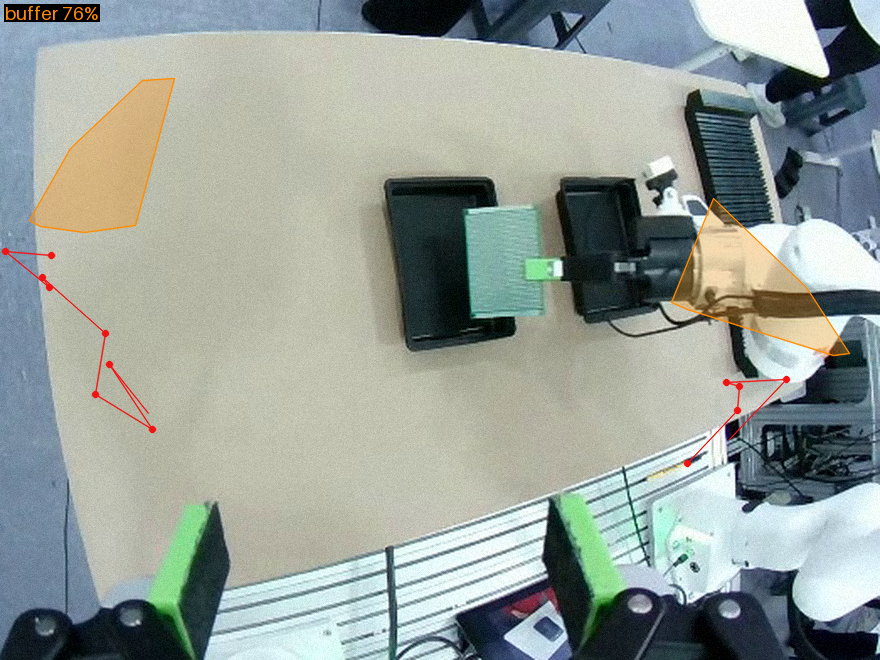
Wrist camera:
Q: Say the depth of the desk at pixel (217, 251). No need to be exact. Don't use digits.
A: Sixty centimetres
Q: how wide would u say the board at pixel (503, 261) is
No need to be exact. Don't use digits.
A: Seven centimetres
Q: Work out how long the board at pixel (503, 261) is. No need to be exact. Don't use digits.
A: Twelve centimetres
